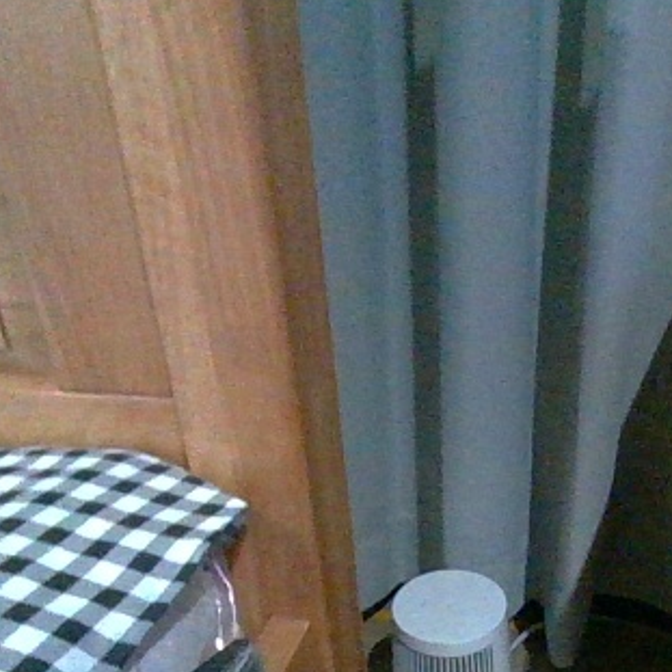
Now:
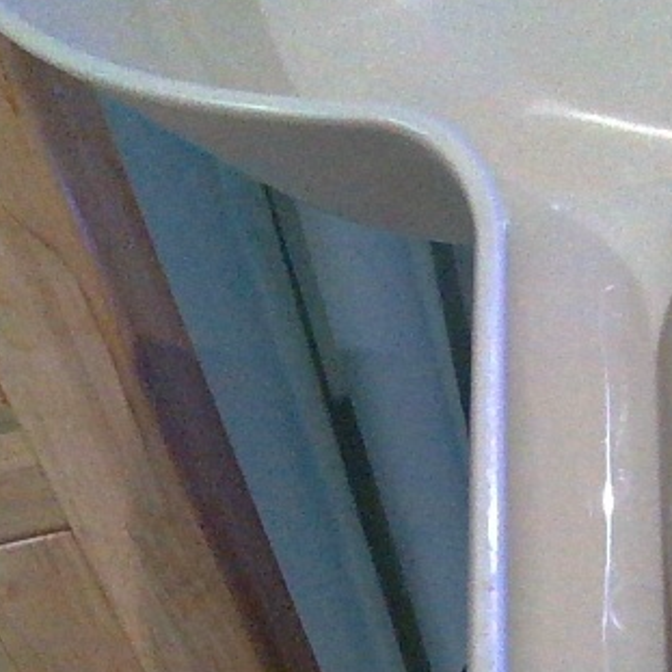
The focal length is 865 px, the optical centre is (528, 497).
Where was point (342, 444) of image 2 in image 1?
[413, 110]
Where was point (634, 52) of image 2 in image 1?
out of view
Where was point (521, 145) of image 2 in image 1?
out of view
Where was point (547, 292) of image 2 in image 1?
out of view
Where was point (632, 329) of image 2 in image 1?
out of view
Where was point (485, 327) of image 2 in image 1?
moved
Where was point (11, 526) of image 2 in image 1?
out of view
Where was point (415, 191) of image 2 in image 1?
out of view
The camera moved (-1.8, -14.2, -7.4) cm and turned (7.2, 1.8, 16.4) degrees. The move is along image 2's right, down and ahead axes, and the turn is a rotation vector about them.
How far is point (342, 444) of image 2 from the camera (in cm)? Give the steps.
In image 1: (413, 110)
Lens distortion: small
With the camera's turn undone = (413, 110) rotated by (-7.2, -1.8, -16.4) degrees = (305, 280)
Shift in y = 280 - 444 = -164 px
Pixels from centre = 280 - 497 = -217 px
Depth = (focal length * move down - pixels from centre * move ahead) / shift = (865 * (-14.2) - (-217) * (-7.4)) / (-164) = (-12283 - 1605.8) / (-164) = -13888.8 / (-164) = 84.7 cm
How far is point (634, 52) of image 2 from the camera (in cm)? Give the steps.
In image 1: out of view, so can't triangulate
Depth ~ 17.1 cm
